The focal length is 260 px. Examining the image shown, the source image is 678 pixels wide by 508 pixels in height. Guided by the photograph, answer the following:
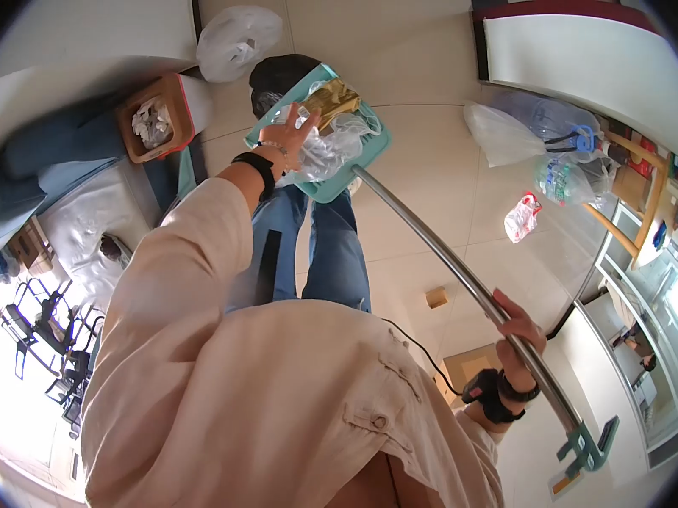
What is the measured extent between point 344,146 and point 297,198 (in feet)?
1.488

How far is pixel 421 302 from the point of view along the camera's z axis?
2082 mm

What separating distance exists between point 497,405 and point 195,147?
1091 mm

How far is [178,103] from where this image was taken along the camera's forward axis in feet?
1.707

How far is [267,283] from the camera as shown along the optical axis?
16.93 inches

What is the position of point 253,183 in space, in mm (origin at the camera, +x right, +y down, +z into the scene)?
(-104, -87, 300)

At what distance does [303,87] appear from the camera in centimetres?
49.1

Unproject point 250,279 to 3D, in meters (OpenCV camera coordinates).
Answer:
(-0.150, 0.043, 0.421)

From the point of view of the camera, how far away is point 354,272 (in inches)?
25.90

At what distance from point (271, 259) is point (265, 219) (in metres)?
0.173

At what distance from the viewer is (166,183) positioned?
0.767 meters

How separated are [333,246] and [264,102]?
47.6 cm

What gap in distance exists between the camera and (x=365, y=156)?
1.881 ft

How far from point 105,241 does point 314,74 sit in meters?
0.867

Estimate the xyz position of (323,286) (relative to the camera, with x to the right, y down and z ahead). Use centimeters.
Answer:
(-3.6, 7.6, 61.4)

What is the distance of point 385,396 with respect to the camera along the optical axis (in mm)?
203

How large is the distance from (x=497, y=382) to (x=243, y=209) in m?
0.390

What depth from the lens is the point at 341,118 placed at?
54.2 cm

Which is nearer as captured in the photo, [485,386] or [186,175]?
[485,386]
